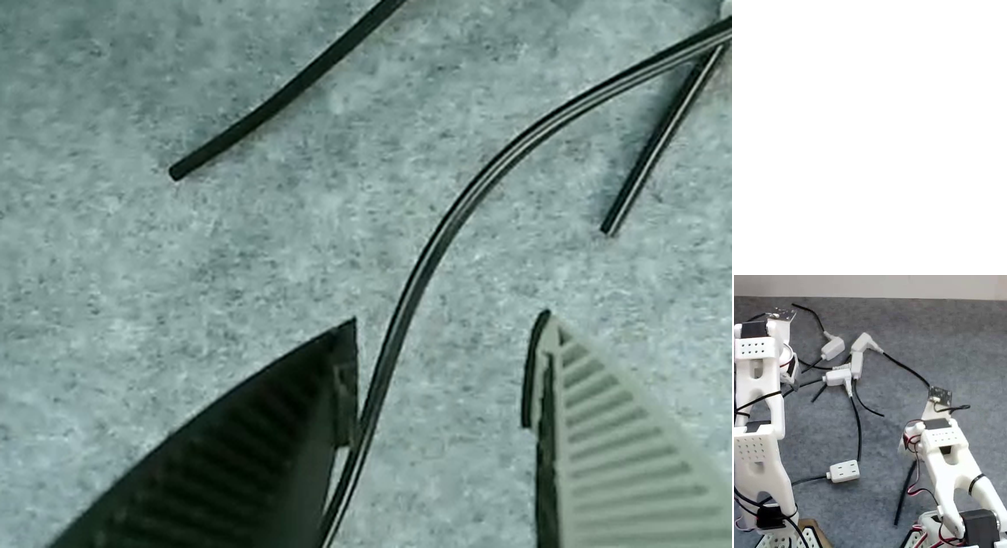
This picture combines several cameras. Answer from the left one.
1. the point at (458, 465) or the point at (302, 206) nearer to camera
point at (302, 206)
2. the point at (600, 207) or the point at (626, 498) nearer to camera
point at (626, 498)
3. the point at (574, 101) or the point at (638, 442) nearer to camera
point at (638, 442)
